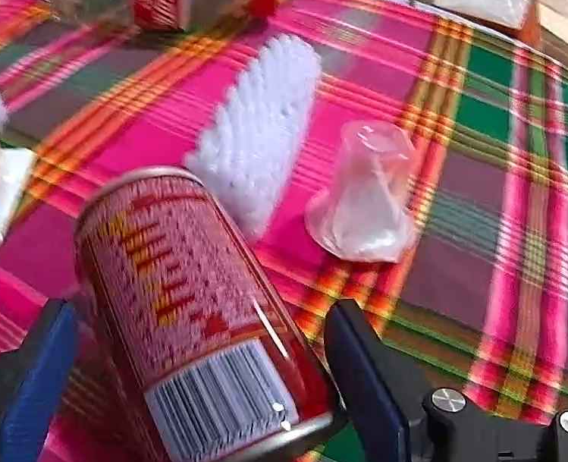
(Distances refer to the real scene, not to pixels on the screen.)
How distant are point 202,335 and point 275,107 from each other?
0.114 meters

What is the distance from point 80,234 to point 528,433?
11.9cm

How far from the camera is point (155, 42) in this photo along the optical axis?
0.269 meters

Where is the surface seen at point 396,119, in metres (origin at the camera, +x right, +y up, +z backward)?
(0.062, 0.058, -0.241)

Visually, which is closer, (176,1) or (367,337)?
(367,337)

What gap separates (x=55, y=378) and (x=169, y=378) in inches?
1.03

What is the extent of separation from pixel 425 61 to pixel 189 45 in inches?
6.10

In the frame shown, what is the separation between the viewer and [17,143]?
19.5 cm

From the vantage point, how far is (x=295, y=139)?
188 mm

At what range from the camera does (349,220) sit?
0.177 meters

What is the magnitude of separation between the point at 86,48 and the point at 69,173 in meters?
0.118

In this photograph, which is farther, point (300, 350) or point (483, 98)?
point (483, 98)

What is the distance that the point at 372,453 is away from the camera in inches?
3.29

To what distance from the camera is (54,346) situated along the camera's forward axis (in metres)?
0.092

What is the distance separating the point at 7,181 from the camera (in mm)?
176

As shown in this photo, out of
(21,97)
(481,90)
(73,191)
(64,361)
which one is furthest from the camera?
(481,90)

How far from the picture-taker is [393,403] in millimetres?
81

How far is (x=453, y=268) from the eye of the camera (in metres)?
0.178

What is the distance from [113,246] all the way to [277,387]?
53 millimetres

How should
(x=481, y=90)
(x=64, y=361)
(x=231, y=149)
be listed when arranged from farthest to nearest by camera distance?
(x=481, y=90), (x=231, y=149), (x=64, y=361)

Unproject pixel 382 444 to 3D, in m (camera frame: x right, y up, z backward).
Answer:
(0.020, -0.039, -0.080)

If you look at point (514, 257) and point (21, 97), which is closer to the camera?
point (514, 257)

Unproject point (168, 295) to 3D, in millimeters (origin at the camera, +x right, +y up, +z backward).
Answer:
(-26, -15, -103)
